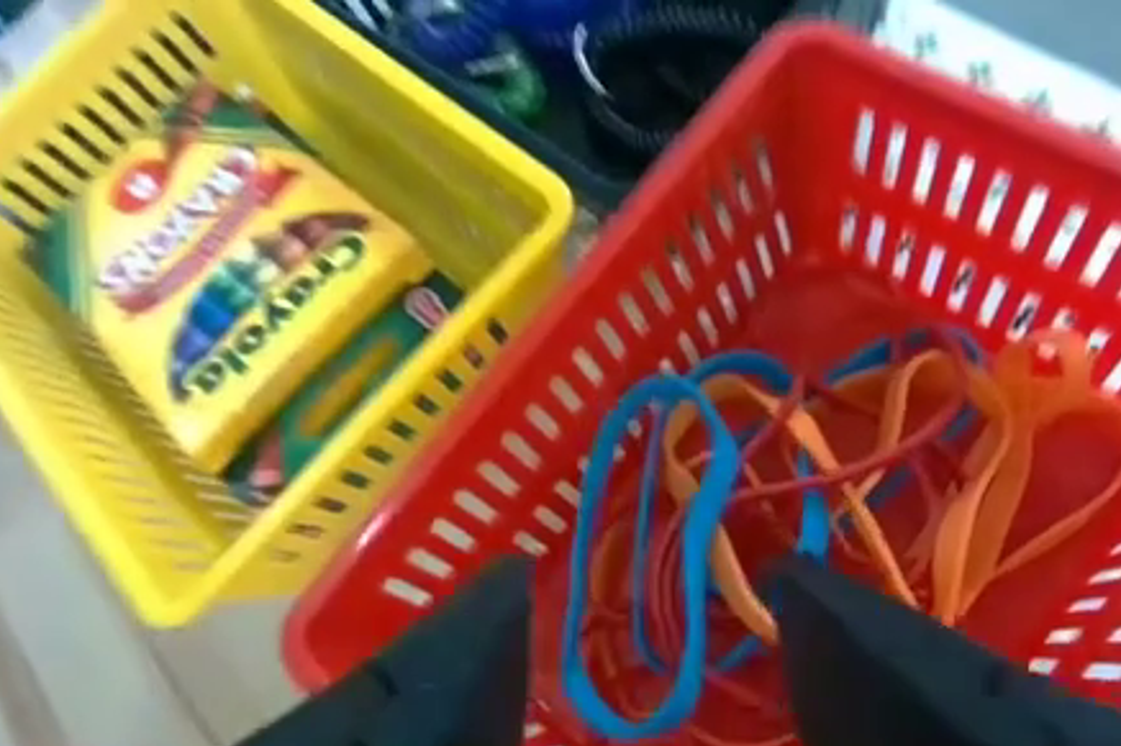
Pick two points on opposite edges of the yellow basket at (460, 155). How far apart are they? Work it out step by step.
Real span: about 11.3 cm
Edge pixels: (29, 459), (425, 82)
Span in pixels = sqrt((425 - 29)^2 + (459 - 82)^2) = 547 px
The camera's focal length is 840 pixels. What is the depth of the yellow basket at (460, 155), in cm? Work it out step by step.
Distance = focal length * real span / span in pixels = 840 * 11.3 / 547 = 17.4 cm
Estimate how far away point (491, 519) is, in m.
0.167
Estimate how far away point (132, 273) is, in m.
0.206
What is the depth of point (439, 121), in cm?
17.0
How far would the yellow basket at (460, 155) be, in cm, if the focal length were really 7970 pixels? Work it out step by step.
Distance = focal length * real span / span in pixels = 7970 * 11.3 / 547 = 164.6 cm
